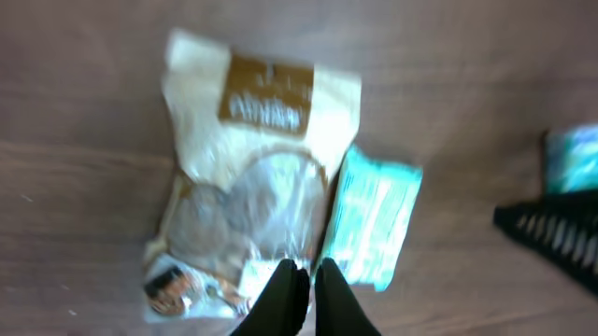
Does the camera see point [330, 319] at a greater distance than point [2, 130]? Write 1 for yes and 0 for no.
0
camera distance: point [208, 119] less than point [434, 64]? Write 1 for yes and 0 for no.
1
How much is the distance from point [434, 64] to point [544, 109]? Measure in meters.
around 0.137m
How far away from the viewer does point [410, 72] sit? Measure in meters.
around 0.275m
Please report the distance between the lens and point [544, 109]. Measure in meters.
around 0.311m
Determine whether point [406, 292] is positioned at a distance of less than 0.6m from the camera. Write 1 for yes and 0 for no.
1
